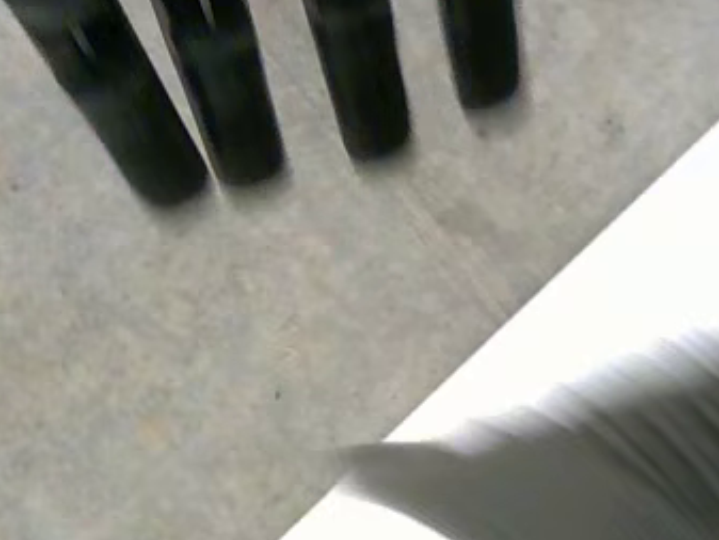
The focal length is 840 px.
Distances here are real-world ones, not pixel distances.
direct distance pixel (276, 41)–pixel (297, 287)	21.6 centimeters
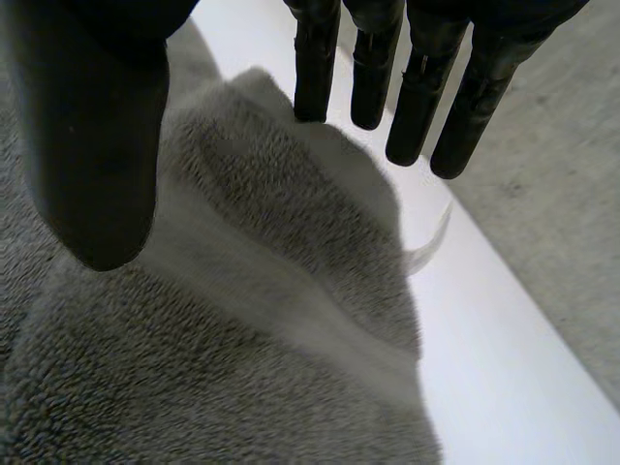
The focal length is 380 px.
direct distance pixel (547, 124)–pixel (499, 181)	9.5 centimeters
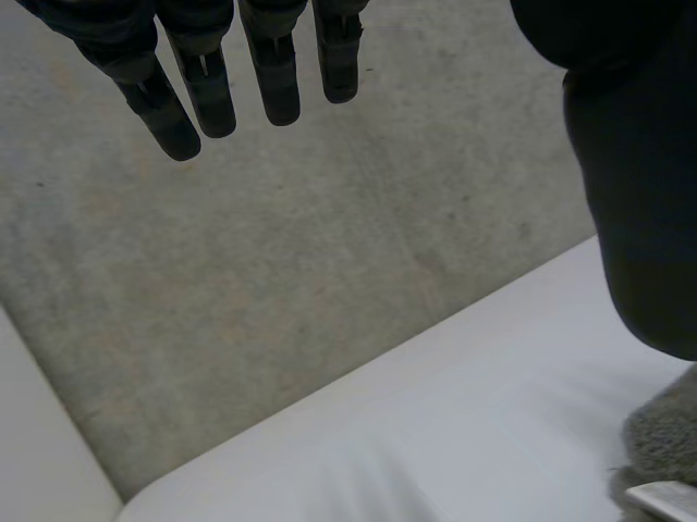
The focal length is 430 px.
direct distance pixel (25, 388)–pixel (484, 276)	70.0 centimeters
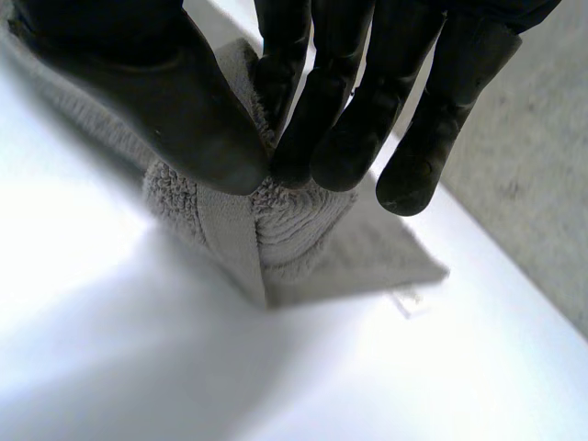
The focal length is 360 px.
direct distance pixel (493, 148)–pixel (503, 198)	8.0 centimeters
